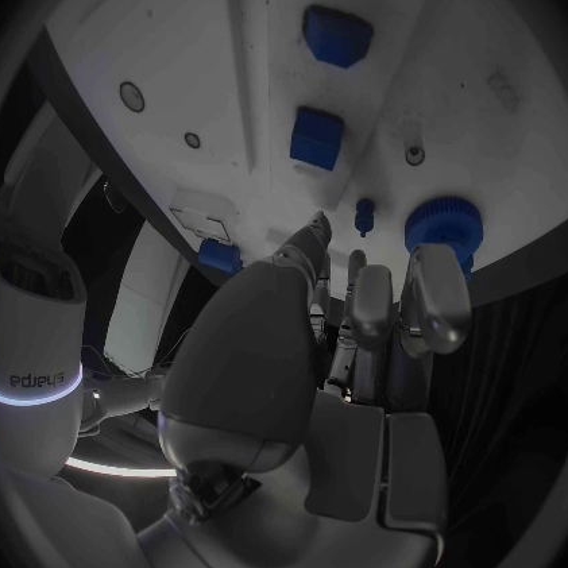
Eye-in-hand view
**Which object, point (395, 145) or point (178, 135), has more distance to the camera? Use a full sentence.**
As for point (395, 145) and point (178, 135), the farther away is point (178, 135).

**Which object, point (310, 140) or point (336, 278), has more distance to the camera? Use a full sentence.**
As for point (310, 140) and point (336, 278), the farther away is point (336, 278).

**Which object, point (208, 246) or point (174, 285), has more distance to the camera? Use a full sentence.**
As for point (208, 246) and point (174, 285), the farther away is point (174, 285).

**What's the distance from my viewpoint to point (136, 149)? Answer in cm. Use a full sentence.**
As far as I can tell, point (136, 149) is 11.8 cm from the camera.

